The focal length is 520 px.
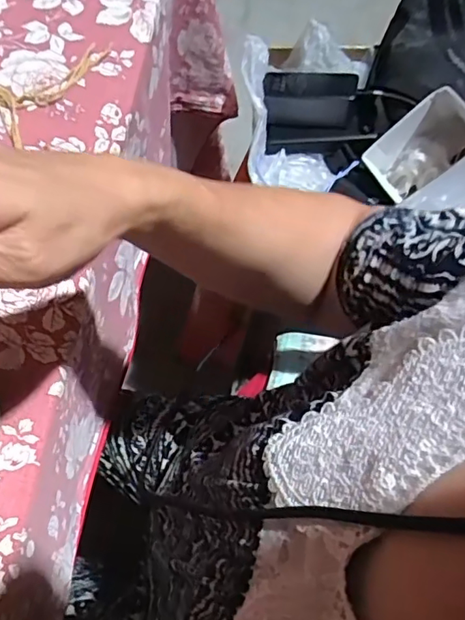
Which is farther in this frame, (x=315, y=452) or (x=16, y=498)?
(x=16, y=498)

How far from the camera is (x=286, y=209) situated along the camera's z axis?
1.126 feet

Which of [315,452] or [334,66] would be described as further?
[334,66]

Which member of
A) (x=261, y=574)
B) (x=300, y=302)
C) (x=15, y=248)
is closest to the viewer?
(x=15, y=248)

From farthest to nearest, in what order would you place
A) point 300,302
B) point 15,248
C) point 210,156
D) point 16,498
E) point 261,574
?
point 210,156 → point 300,302 → point 16,498 → point 261,574 → point 15,248

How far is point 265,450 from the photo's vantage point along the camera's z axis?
294mm

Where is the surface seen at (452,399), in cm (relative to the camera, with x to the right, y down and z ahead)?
(9.1, 4.2, 23.7)

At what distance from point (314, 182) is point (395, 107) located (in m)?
0.148

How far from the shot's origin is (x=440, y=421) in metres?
0.233

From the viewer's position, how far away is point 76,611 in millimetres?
512

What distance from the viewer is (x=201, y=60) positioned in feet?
2.488

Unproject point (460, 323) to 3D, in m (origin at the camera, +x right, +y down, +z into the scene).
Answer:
(0.101, 0.010, 0.258)

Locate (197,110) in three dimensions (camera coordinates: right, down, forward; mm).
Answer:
(-64, -292, 822)

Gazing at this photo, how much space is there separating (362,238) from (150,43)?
30.3 centimetres

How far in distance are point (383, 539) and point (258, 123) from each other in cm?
61.1

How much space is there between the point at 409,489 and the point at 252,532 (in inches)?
3.77

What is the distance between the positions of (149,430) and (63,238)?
0.399m

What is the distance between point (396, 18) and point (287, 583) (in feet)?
2.515

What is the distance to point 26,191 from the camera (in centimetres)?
20.7

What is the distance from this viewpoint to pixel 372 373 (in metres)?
0.289

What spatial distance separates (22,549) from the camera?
0.310 m

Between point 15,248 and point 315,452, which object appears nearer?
point 15,248

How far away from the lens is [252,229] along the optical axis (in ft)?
1.041
